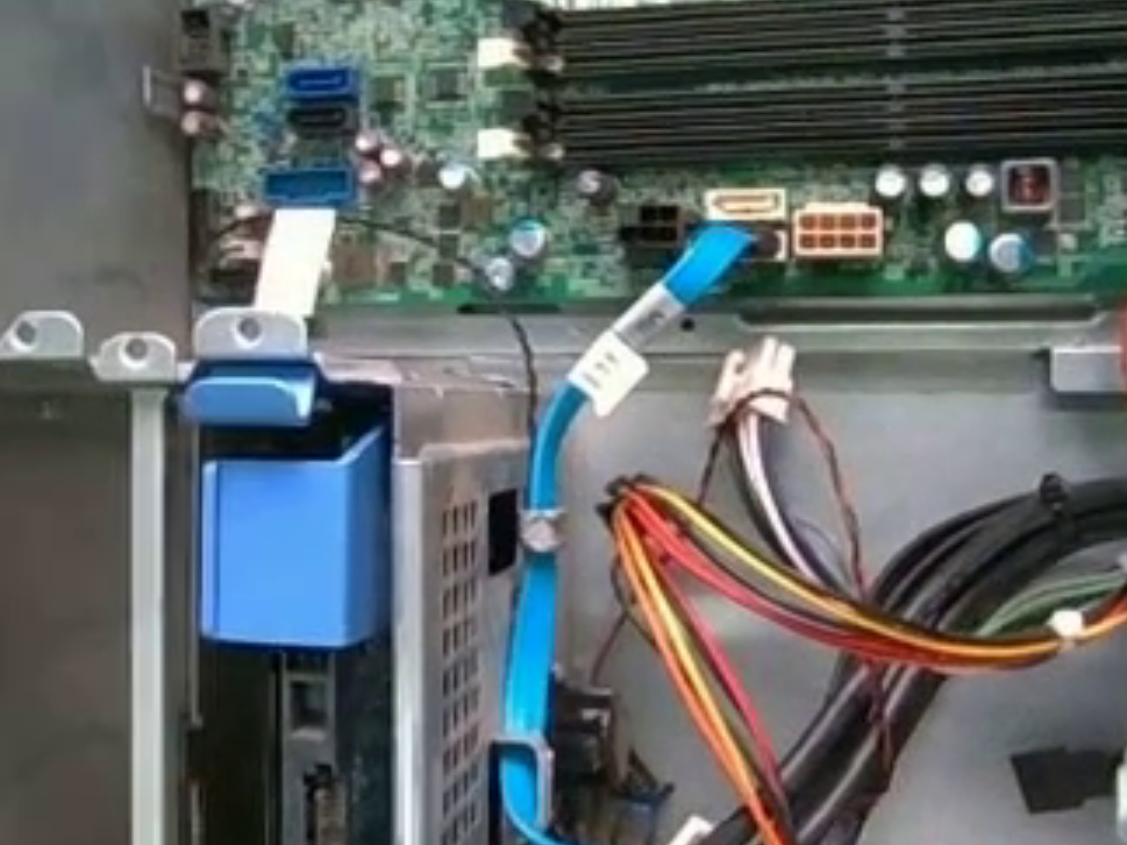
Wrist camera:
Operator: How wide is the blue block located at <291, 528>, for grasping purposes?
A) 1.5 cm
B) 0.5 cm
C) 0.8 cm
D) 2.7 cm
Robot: D) 2.7 cm
